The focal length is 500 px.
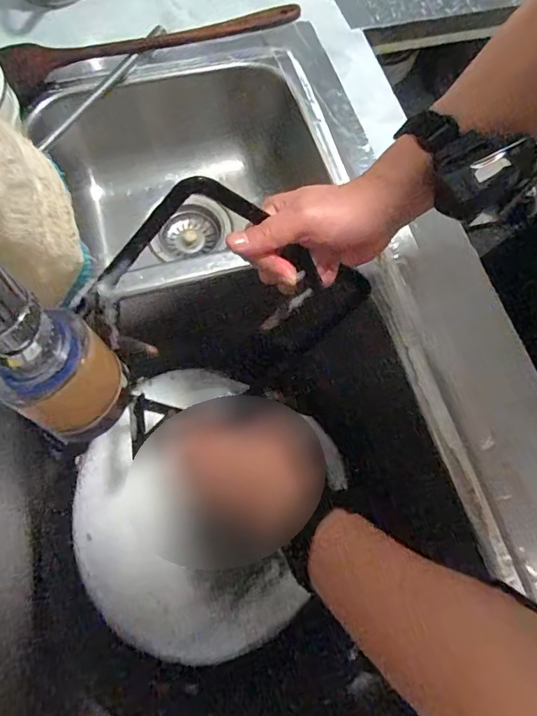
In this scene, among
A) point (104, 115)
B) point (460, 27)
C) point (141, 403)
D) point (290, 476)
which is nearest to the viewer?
point (290, 476)

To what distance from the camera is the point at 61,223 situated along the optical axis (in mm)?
184

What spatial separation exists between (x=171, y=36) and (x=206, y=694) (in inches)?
25.65

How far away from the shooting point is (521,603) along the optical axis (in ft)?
0.995

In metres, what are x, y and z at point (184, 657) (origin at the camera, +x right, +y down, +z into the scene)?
(-0.076, 0.257, 0.495)

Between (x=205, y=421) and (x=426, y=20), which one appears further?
(x=426, y=20)

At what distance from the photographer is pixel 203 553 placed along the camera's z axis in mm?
448

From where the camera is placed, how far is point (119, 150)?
0.593 metres

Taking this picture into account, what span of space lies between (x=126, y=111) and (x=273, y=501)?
461 mm

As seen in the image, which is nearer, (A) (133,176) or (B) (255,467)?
(B) (255,467)

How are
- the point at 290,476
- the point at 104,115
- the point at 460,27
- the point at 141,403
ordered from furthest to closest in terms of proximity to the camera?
1. the point at 460,27
2. the point at 104,115
3. the point at 141,403
4. the point at 290,476

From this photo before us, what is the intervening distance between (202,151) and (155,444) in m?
0.393

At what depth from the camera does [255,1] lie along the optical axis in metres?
0.587

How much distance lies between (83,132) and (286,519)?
481 mm

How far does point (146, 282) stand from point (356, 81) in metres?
0.350

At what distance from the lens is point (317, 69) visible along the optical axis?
1.811 feet

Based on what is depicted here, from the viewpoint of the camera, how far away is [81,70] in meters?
0.514

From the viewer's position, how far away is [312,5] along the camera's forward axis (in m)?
0.583

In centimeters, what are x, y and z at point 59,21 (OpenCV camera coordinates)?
(-27.3, -43.8, 57.0)

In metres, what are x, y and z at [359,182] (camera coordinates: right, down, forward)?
(0.065, -0.130, 0.346)

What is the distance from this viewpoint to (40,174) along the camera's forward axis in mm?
172

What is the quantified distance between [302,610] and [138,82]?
0.588 m

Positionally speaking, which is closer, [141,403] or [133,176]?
[141,403]
